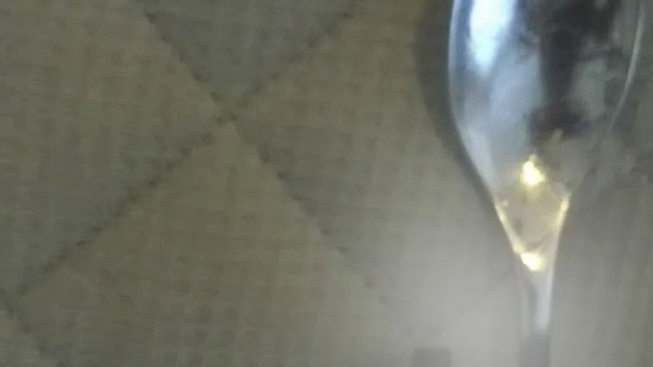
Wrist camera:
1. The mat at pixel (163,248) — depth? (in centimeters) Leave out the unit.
16.9
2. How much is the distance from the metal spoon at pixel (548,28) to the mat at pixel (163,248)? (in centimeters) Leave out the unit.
8.0
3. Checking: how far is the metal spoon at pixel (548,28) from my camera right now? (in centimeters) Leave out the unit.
15.9
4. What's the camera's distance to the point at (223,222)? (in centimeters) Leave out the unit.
16.8
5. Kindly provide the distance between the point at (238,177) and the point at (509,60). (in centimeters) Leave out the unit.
5.3
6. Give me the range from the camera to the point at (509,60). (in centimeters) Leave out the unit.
16.0
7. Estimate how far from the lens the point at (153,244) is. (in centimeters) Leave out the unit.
16.9
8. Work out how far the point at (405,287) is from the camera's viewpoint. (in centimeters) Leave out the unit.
16.9
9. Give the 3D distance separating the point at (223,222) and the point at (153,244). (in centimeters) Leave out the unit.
1.3
